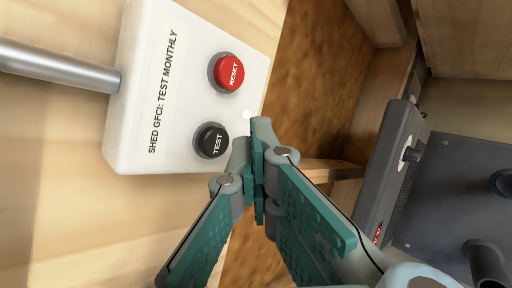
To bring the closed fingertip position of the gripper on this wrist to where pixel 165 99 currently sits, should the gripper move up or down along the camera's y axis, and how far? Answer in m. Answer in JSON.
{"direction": "up", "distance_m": 0.037}

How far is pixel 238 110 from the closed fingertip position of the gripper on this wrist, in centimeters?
6.3

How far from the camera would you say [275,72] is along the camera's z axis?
0.429 meters

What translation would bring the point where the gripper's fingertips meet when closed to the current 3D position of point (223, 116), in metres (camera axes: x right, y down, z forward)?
(-0.024, -0.031, 0.040)

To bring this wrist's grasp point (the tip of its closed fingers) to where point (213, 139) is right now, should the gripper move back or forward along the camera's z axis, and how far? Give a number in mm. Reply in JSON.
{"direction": "forward", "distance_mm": 26}

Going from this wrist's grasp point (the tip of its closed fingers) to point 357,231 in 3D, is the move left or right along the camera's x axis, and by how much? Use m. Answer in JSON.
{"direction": "right", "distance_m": 0.027}

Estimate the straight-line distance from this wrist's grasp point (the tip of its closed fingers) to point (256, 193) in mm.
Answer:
29

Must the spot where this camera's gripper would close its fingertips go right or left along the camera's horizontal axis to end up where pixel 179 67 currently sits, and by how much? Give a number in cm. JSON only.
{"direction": "left", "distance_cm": 4.6}

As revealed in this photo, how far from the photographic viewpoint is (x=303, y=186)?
0.068 m

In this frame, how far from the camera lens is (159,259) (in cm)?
21.7

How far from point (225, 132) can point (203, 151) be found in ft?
0.072

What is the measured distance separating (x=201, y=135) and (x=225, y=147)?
2.1 centimetres

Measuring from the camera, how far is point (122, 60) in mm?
133

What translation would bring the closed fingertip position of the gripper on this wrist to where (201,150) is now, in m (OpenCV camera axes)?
(-0.038, -0.005, 0.026)

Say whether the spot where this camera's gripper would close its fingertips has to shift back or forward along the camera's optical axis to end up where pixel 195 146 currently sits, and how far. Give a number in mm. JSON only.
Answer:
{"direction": "forward", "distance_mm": 25}

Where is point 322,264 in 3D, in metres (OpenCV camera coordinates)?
(0.019, 0.034, 0.060)

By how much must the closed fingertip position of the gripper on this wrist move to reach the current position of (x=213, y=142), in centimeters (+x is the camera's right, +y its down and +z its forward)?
(-2.9, -1.0, 2.6)

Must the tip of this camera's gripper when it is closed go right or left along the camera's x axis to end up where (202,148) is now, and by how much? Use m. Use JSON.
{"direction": "left", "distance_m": 0.036}

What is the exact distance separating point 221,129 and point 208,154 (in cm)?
2.1

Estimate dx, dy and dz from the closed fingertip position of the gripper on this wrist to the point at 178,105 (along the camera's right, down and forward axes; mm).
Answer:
(-49, -35, 12)
